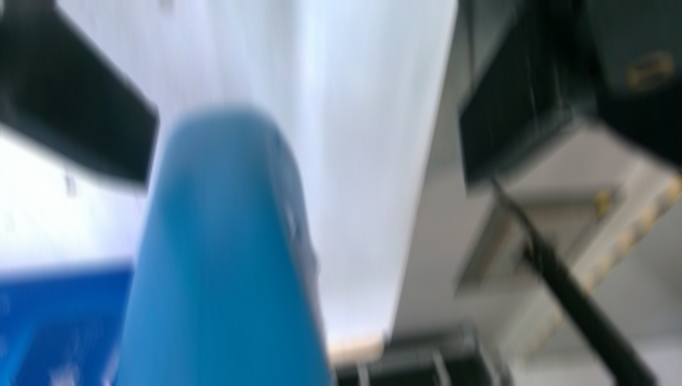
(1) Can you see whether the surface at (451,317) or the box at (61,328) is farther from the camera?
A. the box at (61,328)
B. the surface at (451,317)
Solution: B
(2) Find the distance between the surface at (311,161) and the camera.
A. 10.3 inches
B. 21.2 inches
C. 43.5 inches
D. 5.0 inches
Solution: A
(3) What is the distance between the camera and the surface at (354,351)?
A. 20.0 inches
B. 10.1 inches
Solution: A
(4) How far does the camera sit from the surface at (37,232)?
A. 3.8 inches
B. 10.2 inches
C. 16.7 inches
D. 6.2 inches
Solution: B
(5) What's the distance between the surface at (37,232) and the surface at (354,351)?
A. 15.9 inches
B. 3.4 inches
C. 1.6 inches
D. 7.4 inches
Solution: A
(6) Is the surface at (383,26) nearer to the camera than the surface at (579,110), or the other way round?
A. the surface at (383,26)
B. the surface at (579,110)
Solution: B
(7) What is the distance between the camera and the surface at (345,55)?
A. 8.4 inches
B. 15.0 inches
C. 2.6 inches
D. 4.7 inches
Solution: A
